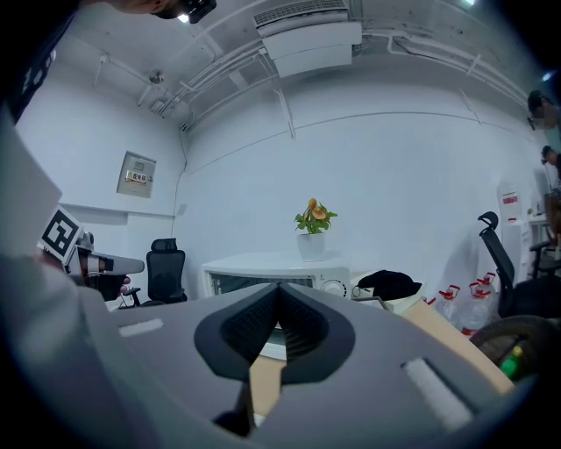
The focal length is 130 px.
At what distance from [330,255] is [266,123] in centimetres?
159.0

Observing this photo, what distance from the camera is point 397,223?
834mm

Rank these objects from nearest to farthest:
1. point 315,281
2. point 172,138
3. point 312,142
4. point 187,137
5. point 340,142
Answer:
1. point 315,281
2. point 340,142
3. point 312,142
4. point 172,138
5. point 187,137

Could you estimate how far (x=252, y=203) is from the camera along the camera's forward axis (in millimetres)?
1295

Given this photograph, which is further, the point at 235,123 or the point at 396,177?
the point at 235,123

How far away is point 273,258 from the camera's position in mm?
412

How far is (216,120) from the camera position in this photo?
63.98 inches

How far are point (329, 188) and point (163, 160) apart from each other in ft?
7.341

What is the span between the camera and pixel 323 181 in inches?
42.02

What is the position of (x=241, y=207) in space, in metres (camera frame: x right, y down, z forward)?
(-0.404, -0.133, 1.340)

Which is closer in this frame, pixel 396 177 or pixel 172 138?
pixel 396 177

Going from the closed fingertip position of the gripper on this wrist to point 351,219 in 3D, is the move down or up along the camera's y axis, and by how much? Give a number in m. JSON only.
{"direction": "up", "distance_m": 0.057}

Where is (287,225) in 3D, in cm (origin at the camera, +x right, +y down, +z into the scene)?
(5.7, 4.9, 115.3)

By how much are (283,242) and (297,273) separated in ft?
2.900

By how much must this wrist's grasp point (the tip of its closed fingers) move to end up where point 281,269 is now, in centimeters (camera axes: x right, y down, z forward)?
(1.0, 5.7, 17.9)

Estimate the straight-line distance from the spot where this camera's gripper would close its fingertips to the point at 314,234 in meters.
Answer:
0.217

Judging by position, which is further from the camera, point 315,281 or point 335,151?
point 335,151

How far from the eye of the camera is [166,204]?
4.925ft

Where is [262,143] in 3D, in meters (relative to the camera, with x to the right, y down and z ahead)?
(-0.195, -0.834, 1.317)

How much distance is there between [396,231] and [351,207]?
0.407 meters

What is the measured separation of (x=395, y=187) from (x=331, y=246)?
28.32 inches

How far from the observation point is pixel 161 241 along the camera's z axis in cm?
126.7

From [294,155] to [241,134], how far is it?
2.604ft

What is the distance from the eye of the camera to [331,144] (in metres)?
1.060

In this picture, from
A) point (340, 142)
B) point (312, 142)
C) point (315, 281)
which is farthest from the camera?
point (312, 142)

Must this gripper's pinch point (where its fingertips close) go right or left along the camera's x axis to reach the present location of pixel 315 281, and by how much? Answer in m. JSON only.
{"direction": "right", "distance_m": 0.080}

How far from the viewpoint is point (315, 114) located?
44.56 inches
